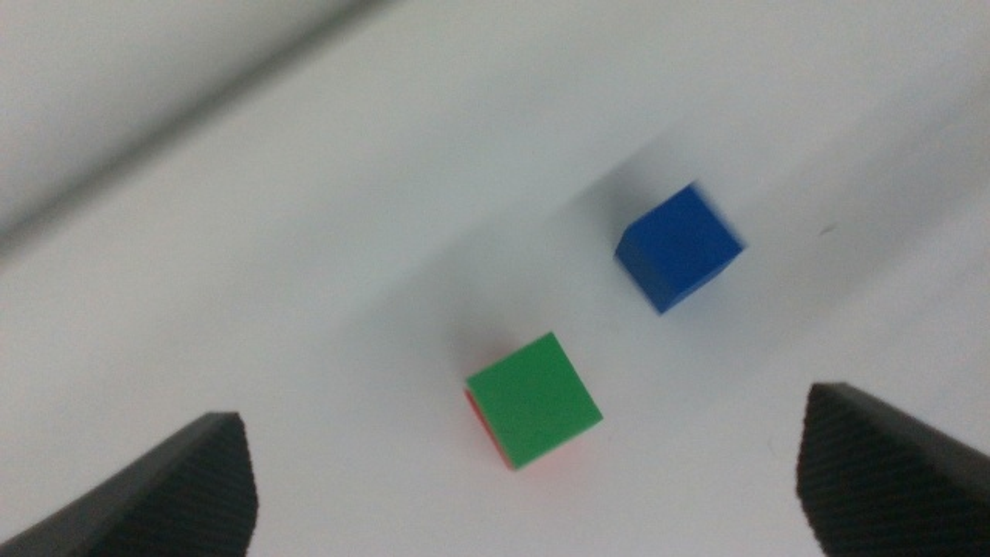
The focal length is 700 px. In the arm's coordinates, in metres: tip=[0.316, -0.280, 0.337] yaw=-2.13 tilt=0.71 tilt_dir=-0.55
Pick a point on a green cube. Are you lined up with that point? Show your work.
Green cube: at (534, 401)
Where the gripper would land if it went straight down: (522, 497)
Offset right in the image ≈ 0.008 m
Offset up in the image ≈ 0.043 m
Image right, in the arm's axes = (cos(yaw), sin(yaw)) = (cos(-2.13), sin(-2.13)) = (-0.531, -0.848)
Image up, in the arm's axes = (-sin(yaw), cos(yaw)) = (0.848, -0.531)
Move = offset right × image right + offset up × image up = 0.008 × (-0.531, -0.848) + 0.043 × (0.848, -0.531) = (0.032, -0.030) m
New position = tip + move = (0.316, -0.280) + (0.032, -0.030) = (0.348, -0.310) m
Length of the move = √(0.032² + (-0.030)²) = 0.044 m
Lined up (within 0.02 m)? 0.044 ≥ 0.02, so no
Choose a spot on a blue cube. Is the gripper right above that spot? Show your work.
Blue cube: at (679, 249)
Where the gripper would land if it went straight down: (522, 497)
Offset right in the image ≈ 0.100 m
Offset up in the image ≈ 0.134 m
Image right, in the arm's axes = (cos(yaw), sin(yaw)) = (cos(-2.13), sin(-2.13)) = (-0.531, -0.848)
Image up, in the arm's axes = (-sin(yaw), cos(yaw)) = (0.848, -0.531)
Move = offset right × image right + offset up × image up = 0.100 × (-0.531, -0.848) + 0.134 × (0.848, -0.531) = (0.061, -0.156) m
New position = tip + move = (0.316, -0.280) + (0.061, -0.156) = (0.377, -0.436) m
Length of the move = √(0.061² + (-0.156)²) = 0.168 m
Lined up (within 0.02 m)? 0.168 ≥ 0.02, so no
